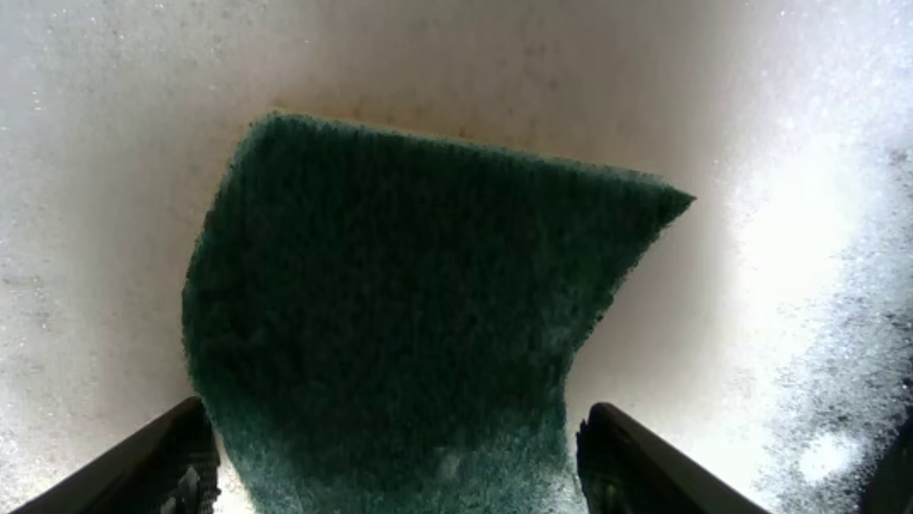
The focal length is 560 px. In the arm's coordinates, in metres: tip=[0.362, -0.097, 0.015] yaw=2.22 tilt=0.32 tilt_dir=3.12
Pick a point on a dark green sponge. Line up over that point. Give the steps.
Dark green sponge: pixel (412, 321)
Spot straight below the gripper: (393, 432)
Offset right in the image ≈ 0.001 m
Offset up in the image ≈ 0.023 m
Image right, in the arm's axes = (cos(yaw), sin(yaw)) = (cos(2.22), sin(2.22)) = (-0.605, 0.797)
Image up, in the arm's axes = (-sin(yaw), cos(yaw)) = (-0.797, -0.605)
Move = offset right × image right + offset up × image up = 0.001 × (-0.605, 0.797) + 0.023 × (-0.797, -0.605) = (-0.019, -0.013) m
New position = tip + move = (0.362, -0.097) + (-0.019, -0.013) = (0.343, -0.110) m
Length of the move = √((-0.019)² + (-0.013)²) = 0.023 m
Lined up before the move (within 0.02 m)? 0.023 ≥ 0.02, so no
